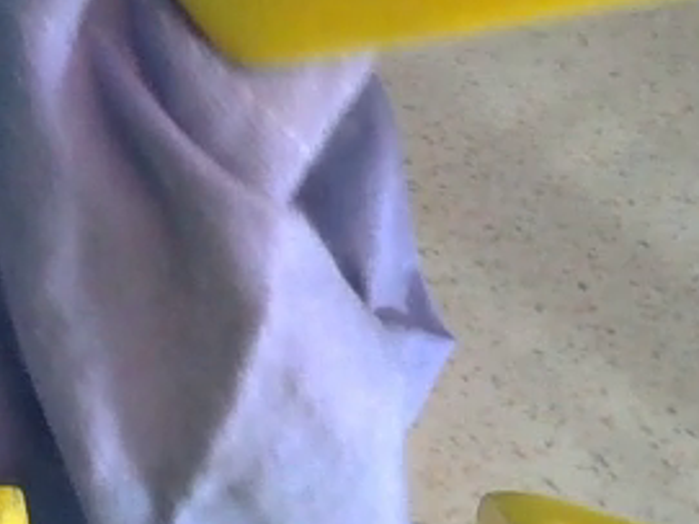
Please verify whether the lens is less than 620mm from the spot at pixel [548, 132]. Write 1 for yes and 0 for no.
1

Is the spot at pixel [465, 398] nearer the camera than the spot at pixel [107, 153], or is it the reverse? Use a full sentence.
Between the spot at pixel [465, 398] and the spot at pixel [107, 153], the one closer to the camera is the spot at pixel [107, 153].

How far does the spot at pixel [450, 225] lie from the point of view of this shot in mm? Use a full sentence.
The distance between the lens and the spot at pixel [450, 225] is 405mm.

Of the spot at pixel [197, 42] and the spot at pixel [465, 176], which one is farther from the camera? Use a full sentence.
Ranking the spot at pixel [465, 176] and the spot at pixel [197, 42] by depth, the farther comes out as the spot at pixel [465, 176].

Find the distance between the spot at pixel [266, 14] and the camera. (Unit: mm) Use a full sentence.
The estimated depth of the spot at pixel [266, 14] from the camera is 75mm.

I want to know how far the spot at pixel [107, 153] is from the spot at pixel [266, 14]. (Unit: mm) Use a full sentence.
As the crow flies, the spot at pixel [107, 153] to the spot at pixel [266, 14] is 22mm.

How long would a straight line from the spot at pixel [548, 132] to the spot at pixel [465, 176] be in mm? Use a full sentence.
Between the spot at pixel [548, 132] and the spot at pixel [465, 176], the distance is 64mm.

